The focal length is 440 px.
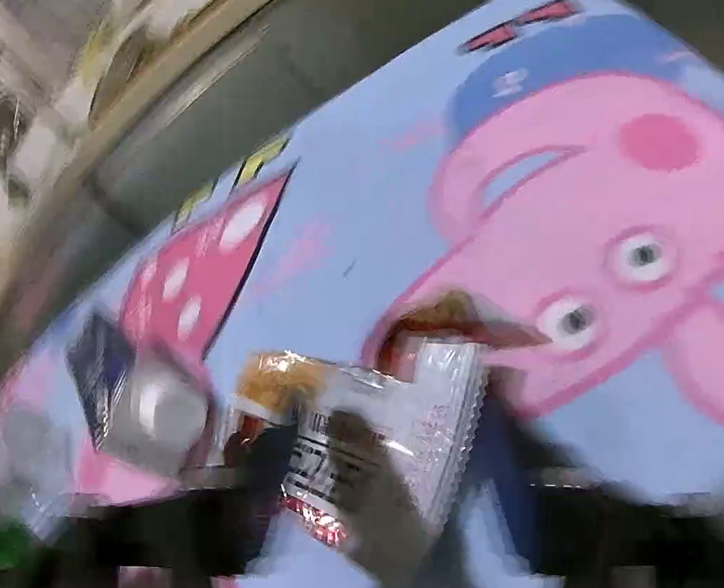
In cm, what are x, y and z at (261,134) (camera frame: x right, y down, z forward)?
(-17.1, -26.6, 68.3)

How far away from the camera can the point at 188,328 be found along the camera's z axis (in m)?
0.25

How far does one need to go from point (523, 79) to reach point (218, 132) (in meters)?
0.59

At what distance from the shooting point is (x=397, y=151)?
216mm

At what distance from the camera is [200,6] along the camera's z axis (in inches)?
33.35

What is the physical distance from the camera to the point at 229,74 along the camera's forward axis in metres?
0.61

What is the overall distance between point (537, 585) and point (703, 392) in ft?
0.21

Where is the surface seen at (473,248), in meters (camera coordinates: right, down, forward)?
(0.040, -0.017, 0.155)

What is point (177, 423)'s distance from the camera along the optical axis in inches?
6.48

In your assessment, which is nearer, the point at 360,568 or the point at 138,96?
the point at 360,568

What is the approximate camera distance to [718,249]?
3.82 inches

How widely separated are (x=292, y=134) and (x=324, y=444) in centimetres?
25.9

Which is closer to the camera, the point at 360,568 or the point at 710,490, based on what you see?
the point at 710,490

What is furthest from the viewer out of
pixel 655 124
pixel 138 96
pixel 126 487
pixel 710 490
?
pixel 138 96

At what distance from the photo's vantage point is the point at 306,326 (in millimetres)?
185

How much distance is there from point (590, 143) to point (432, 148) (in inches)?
3.09

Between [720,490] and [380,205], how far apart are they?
0.577ft

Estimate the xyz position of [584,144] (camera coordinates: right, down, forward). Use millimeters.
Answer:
(86, -58, 147)

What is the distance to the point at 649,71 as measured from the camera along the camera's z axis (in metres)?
0.14

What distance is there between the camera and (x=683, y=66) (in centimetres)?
13.1

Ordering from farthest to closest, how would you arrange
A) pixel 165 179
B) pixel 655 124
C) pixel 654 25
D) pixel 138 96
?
pixel 165 179
pixel 138 96
pixel 654 25
pixel 655 124

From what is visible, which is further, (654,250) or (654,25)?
(654,25)

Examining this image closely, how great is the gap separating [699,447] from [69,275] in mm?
870
